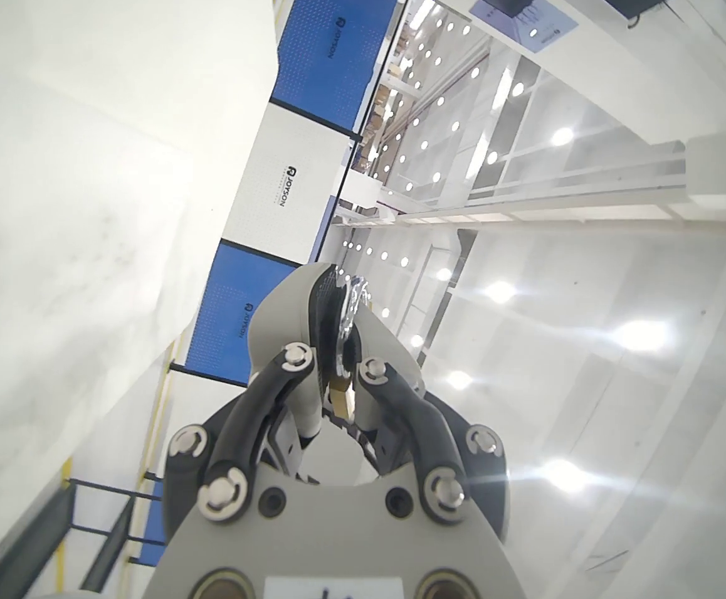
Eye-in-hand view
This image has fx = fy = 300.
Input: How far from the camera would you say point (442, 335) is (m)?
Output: It's roughly 10.307 m from the lens.
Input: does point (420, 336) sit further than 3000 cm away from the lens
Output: No
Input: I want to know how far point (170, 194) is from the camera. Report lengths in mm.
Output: Approximately 305 mm.
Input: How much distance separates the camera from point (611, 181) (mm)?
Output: Looks like 6252 mm.
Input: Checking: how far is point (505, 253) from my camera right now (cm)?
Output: Somewhere near 903.5 cm.
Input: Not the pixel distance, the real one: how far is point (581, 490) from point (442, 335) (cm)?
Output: roughly 522.0 cm
